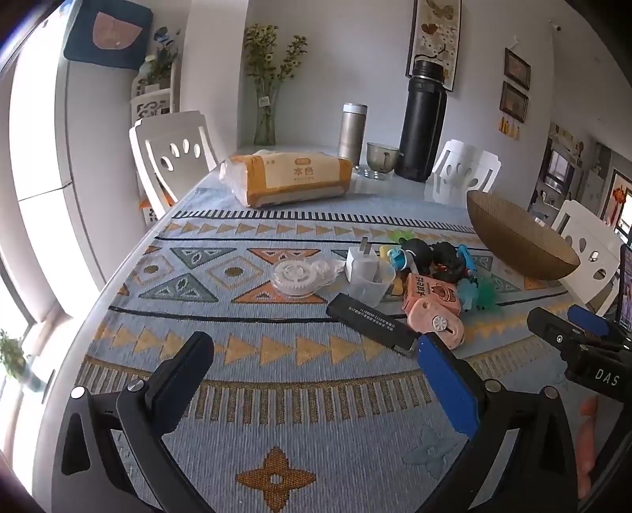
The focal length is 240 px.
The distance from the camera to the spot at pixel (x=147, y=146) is 45 centimetres.
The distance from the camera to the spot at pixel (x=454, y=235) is 37 centimetres.
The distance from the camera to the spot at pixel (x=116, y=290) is 19 centimetres.
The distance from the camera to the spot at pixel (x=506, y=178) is 110 centimetres.
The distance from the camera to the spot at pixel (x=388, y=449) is 11 centimetres.
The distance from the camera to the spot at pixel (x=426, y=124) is 54 centimetres.
